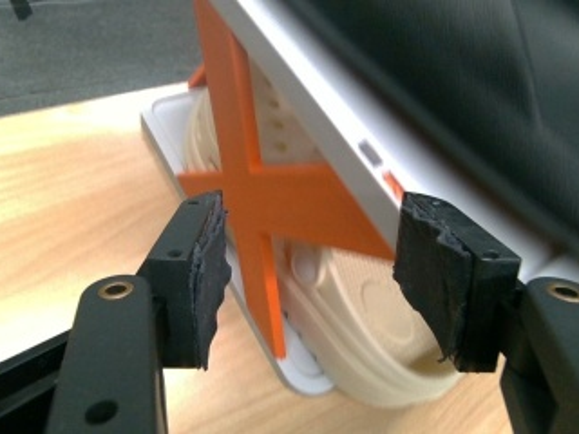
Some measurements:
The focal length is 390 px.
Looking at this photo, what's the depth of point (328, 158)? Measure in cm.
About 12.7 centimeters.
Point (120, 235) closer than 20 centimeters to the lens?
nope
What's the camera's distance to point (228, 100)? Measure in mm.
About 177 millimeters.
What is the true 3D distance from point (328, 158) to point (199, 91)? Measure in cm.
I get 23.9 centimeters.
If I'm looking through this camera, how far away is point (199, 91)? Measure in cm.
Looks like 33.0 centimeters.
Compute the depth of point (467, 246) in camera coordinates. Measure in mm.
The depth is 78 millimeters.
